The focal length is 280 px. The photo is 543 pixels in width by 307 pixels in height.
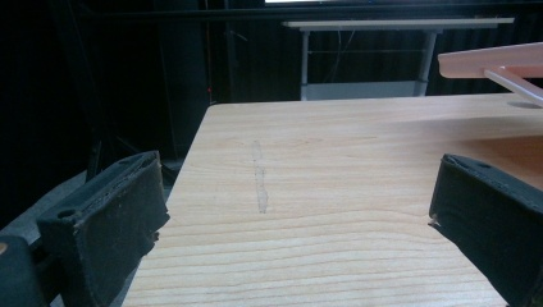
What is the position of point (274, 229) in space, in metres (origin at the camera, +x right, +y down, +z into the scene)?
(0.002, 0.054, 0.199)

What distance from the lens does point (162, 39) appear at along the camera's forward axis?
1008mm

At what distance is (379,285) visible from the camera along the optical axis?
6.11 inches

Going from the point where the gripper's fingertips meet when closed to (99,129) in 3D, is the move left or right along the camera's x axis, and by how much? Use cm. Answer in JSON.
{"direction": "left", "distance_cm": 48.3}

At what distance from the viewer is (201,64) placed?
1.058 metres

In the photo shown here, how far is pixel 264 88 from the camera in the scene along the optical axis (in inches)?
45.28

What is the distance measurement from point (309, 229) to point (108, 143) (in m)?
0.761

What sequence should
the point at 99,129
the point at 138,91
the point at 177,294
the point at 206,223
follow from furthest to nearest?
the point at 138,91 → the point at 99,129 → the point at 206,223 → the point at 177,294

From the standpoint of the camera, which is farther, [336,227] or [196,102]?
[196,102]

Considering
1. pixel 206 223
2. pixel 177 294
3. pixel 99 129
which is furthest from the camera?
pixel 99 129

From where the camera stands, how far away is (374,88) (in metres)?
1.120

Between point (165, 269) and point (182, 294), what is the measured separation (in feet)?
0.076

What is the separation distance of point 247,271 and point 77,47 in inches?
30.36

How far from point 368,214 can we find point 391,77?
1.148 m

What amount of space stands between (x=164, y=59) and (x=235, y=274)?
3.421ft

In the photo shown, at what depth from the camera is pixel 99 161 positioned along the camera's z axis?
76.0 cm

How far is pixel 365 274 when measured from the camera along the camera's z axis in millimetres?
162

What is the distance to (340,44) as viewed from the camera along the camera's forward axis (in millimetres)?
1124

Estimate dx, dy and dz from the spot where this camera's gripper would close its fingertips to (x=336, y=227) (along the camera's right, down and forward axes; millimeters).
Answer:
(37, 45, 86)

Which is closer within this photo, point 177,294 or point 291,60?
point 177,294

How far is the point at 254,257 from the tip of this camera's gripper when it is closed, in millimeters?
88

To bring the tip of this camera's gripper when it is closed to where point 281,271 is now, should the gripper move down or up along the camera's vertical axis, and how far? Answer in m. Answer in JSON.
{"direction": "down", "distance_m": 0.063}

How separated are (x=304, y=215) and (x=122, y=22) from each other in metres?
0.784

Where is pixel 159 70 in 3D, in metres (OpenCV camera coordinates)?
(-0.424, -0.313, 1.045)

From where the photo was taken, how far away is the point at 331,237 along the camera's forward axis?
19.1 cm

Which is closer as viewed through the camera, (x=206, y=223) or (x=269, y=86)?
(x=206, y=223)

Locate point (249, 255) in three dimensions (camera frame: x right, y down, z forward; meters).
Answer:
(-0.014, 0.065, 0.178)
